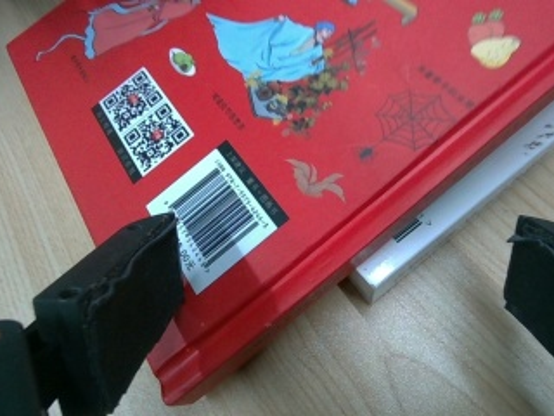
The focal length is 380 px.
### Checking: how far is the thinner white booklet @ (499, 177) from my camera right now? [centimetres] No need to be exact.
11 centimeters.

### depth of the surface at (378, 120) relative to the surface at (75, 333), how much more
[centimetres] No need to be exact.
3 centimeters.

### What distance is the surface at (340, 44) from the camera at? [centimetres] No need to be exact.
10 centimeters.

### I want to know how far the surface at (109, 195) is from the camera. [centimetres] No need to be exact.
11 centimeters.

